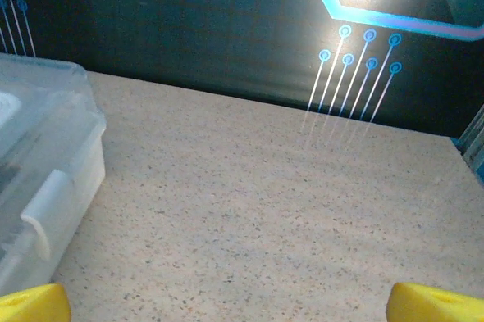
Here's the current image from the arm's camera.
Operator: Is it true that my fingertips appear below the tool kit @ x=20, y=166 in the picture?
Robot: yep
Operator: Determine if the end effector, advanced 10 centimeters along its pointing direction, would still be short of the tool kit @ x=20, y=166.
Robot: yep
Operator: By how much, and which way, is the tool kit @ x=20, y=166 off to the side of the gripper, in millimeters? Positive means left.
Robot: 142
